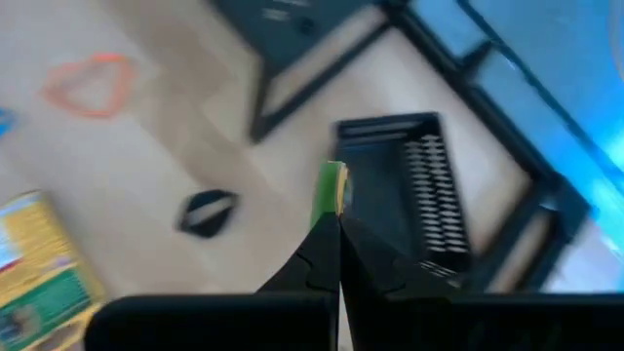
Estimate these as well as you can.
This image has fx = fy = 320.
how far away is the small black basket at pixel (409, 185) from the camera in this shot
34.0 centimetres.

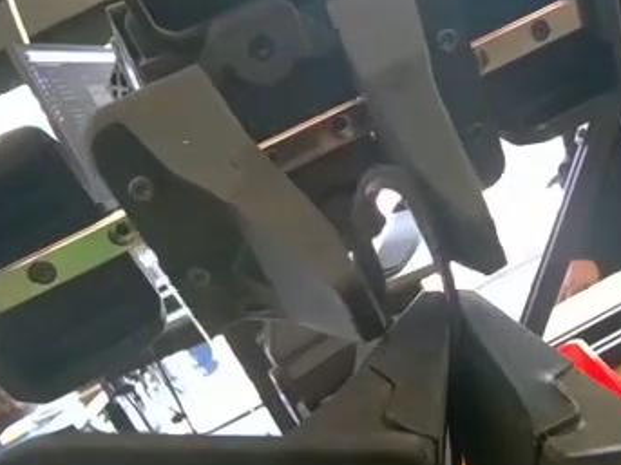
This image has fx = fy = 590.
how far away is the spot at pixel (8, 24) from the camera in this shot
281.8 centimetres.

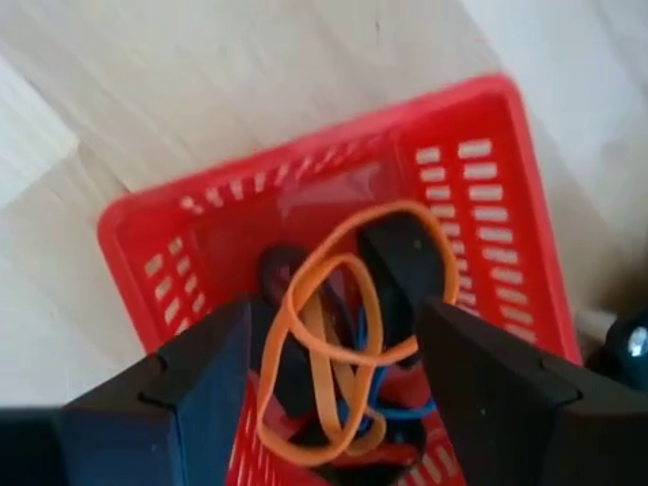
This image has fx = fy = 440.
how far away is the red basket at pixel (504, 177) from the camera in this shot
12.9 centimetres.

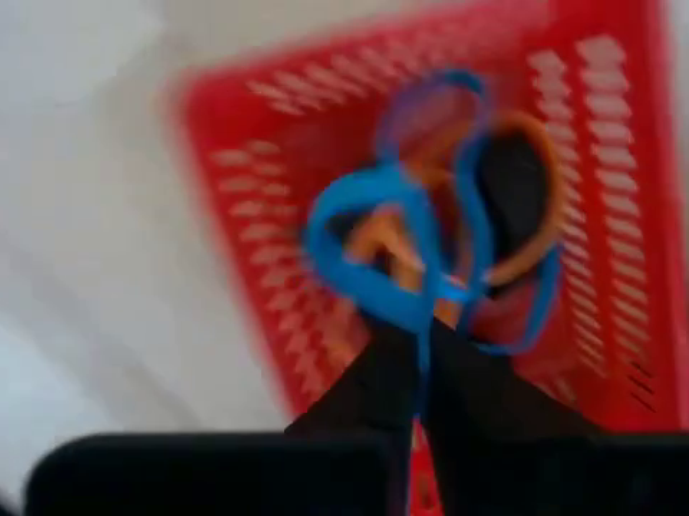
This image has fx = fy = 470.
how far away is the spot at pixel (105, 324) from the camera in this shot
18.5 centimetres.

